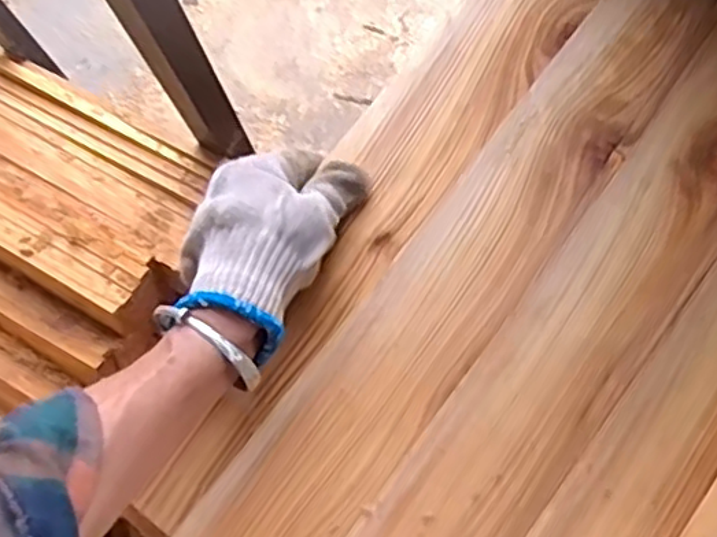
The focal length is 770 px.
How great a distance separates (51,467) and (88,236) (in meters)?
0.768

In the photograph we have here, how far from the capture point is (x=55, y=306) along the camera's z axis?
1031mm

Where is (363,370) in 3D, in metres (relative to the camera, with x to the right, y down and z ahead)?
(0.004, 0.058, 0.431)

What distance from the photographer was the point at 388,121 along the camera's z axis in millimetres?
478

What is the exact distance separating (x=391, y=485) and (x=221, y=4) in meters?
2.040

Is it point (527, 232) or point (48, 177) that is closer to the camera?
point (527, 232)

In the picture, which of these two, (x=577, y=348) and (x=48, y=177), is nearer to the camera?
(x=577, y=348)

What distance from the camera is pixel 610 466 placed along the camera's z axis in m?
0.403

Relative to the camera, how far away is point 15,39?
1170 millimetres

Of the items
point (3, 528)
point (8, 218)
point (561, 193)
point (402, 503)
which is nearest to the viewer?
point (3, 528)

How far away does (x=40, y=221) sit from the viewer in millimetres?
1047

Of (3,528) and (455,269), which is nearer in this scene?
(3,528)

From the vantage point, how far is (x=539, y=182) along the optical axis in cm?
45.5

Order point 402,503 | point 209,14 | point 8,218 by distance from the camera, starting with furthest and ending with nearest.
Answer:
point 209,14 → point 8,218 → point 402,503

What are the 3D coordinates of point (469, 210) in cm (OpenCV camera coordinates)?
(6.7, -3.4, 45.5)

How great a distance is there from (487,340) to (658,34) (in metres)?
0.225

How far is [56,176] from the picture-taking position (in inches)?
42.89

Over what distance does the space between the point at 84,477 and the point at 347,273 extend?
0.617 ft

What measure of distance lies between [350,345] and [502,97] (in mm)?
182

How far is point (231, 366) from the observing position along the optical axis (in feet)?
1.255

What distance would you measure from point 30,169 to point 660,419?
95.7cm

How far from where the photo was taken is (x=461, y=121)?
0.473 m

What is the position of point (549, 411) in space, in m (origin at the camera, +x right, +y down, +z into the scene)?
(0.105, 0.079, 0.416)
